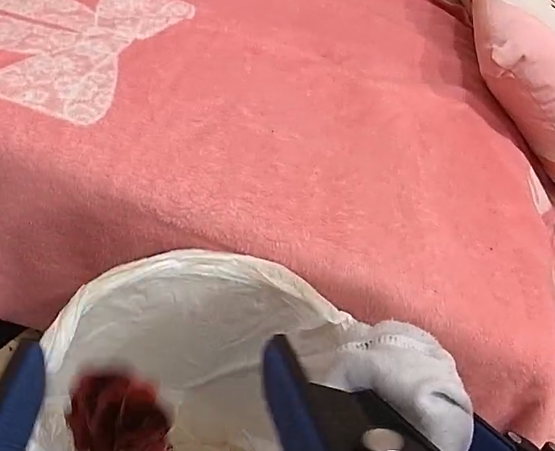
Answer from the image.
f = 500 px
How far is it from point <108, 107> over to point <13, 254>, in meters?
0.154 m
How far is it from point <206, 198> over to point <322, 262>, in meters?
0.095 m
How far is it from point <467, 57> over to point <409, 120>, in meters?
0.282 m
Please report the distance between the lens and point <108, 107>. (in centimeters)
37.4 cm
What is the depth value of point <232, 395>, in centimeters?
43.8 cm
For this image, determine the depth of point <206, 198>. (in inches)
13.7 in
